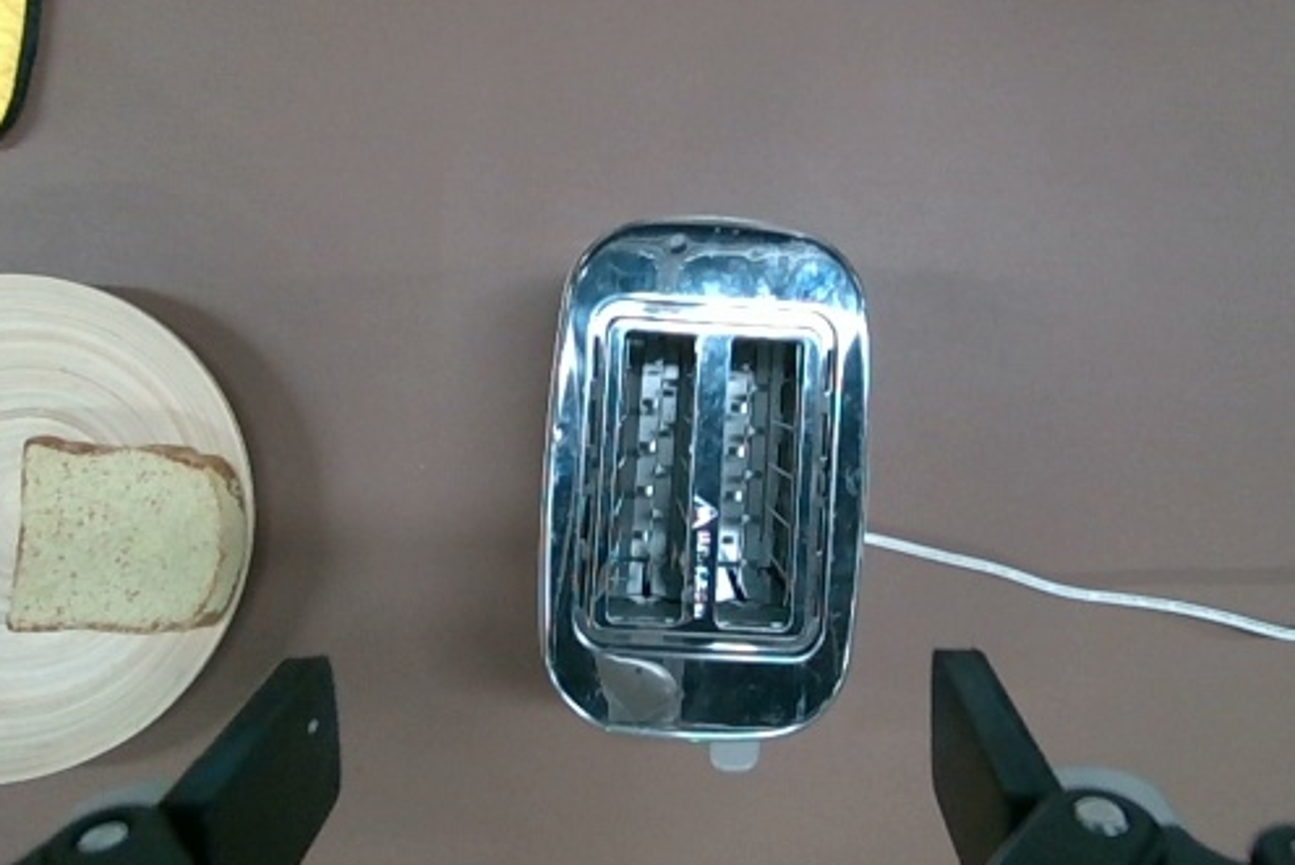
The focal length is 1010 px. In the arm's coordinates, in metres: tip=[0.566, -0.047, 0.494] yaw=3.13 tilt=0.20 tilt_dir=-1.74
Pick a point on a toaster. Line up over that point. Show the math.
Toaster: at (706, 484)
Going straight down, the gripper lands at: (654, 462)
Error right in the picture ≈ 0.026 m
Error up in the picture ≈ -0.002 m
Picture right, in the arm's axes = (cos(yaw), sin(yaw)) = (cos(3.13), sin(3.13)) = (-1.000, 0.012)
Picture up, in the arm's axes = (-sin(yaw), cos(yaw)) = (-0.012, -1.000)
Move = error right × picture right + error up × picture up = 0.026 × (-1.000, 0.012) + (-0.002) × (-0.012, -1.000) = (-0.026, 0.002) m
New position = tip + move = (0.566, -0.047) + (-0.026, 0.002) = (0.540, -0.045) m
Distance to move = √((-0.026)² + 0.002²) = 0.026 m
Lined up before moving (within 0.02 m)? 0.026 ≥ 0.02, so no
